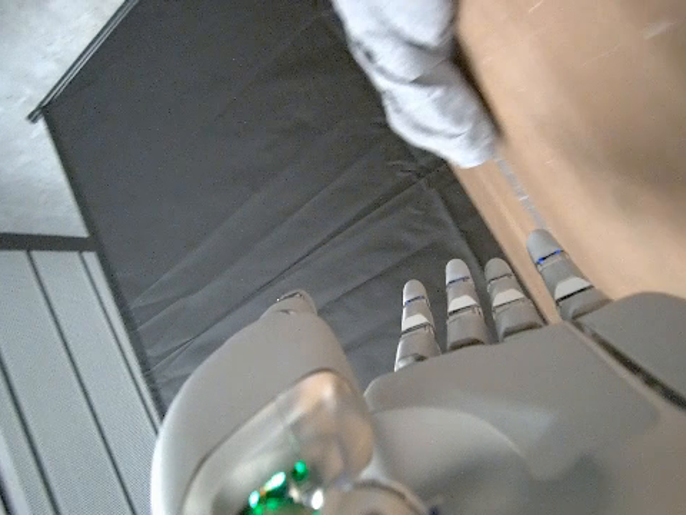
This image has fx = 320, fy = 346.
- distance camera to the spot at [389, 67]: 10.3 inches.
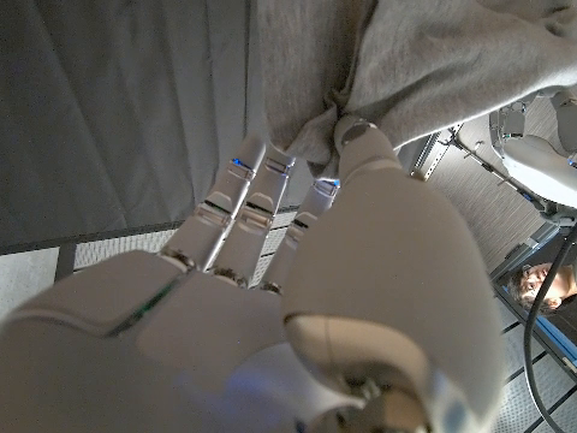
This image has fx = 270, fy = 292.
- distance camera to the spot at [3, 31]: 19.2 inches.
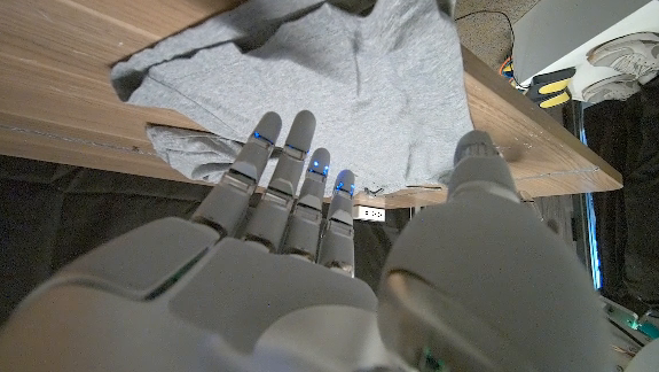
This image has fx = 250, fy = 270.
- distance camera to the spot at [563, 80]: 49.1 inches.
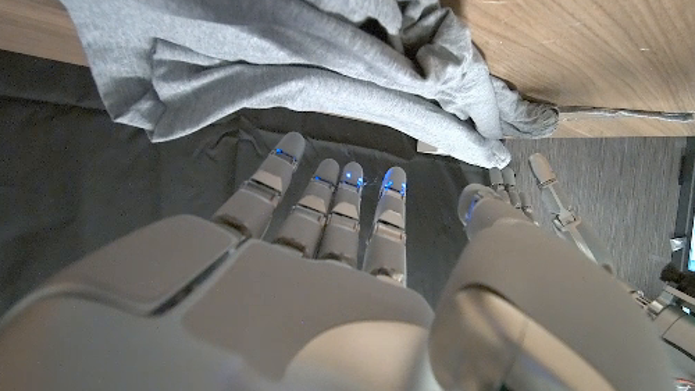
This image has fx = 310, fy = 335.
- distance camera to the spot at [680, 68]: 8.4 inches.
